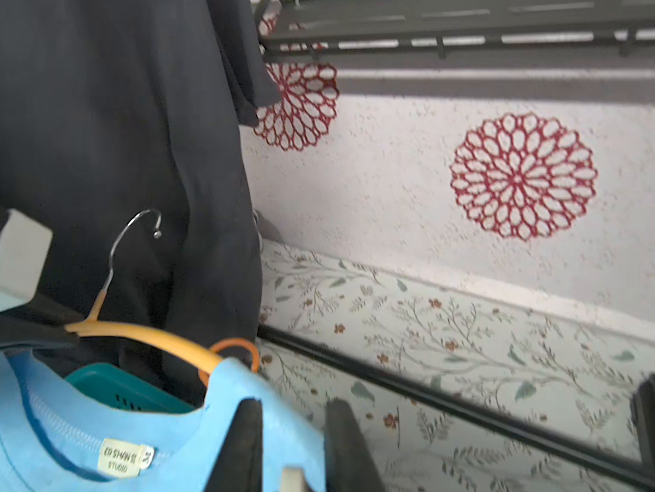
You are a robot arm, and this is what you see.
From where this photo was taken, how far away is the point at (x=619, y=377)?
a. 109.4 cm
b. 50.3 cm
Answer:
b
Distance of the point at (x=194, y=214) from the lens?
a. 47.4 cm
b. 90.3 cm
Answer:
a
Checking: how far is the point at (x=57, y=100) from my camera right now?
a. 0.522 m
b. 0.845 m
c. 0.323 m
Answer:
c
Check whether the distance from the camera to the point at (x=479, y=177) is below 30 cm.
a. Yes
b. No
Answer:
b
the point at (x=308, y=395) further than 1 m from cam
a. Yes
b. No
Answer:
b
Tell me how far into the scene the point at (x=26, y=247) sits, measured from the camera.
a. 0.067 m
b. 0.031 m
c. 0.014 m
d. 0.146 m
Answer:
d
